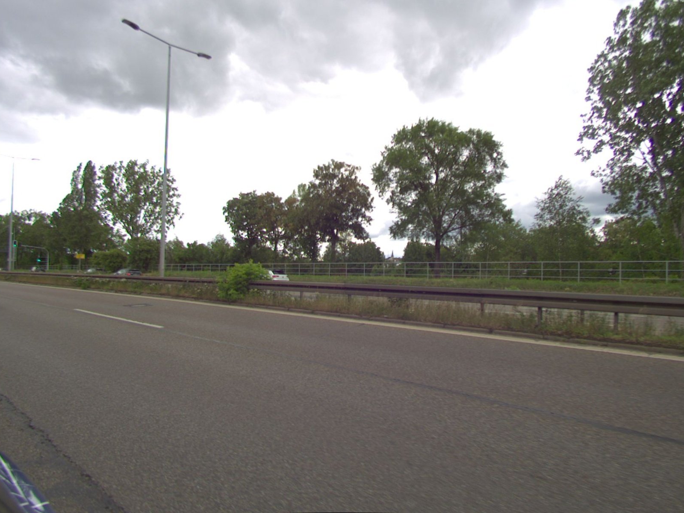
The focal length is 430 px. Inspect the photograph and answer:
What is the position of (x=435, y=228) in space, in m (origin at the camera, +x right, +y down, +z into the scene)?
(7.44, -2.17, 33.83)

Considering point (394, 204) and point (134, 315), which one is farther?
point (394, 204)

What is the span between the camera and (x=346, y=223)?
4211 centimetres

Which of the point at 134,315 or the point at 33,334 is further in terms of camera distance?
the point at 134,315

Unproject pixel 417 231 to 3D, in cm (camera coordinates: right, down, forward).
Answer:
(631, -203, 3549)

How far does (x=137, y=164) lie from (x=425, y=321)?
2842 inches

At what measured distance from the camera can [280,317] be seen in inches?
434

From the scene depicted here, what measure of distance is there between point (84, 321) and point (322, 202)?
106 ft

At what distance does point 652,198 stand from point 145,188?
3036 inches

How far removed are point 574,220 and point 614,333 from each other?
28348mm

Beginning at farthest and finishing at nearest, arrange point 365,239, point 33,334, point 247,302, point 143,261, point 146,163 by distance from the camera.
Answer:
point 146,163
point 143,261
point 365,239
point 247,302
point 33,334

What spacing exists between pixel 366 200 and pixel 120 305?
28.8m

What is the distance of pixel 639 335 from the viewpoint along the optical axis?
708 centimetres

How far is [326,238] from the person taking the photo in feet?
145

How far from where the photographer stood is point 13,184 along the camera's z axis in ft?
131

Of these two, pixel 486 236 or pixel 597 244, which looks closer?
pixel 597 244

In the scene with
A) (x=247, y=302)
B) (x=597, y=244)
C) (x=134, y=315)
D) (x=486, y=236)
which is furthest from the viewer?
(x=486, y=236)

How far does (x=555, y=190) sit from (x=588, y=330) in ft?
96.7

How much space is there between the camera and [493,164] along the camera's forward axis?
115 ft

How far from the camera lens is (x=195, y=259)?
6925 cm

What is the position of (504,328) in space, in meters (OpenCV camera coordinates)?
(3.17, 1.36, 8.31)

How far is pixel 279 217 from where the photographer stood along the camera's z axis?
1935 inches

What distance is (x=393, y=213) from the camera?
115 feet
